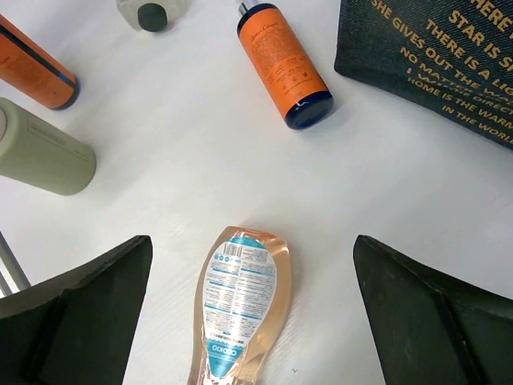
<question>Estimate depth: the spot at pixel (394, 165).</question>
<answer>14.9 inches</answer>
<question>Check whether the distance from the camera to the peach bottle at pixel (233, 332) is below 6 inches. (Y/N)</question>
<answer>N</answer>
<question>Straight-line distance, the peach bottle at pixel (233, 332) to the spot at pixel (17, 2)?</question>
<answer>22.3 inches</answer>
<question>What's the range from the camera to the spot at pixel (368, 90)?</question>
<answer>15.9 inches</answer>
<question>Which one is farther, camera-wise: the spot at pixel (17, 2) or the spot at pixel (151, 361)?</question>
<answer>the spot at pixel (17, 2)</answer>
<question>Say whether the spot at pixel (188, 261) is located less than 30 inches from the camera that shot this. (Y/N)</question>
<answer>Y</answer>
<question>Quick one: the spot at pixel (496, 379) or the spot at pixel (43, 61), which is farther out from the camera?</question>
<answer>the spot at pixel (43, 61)</answer>
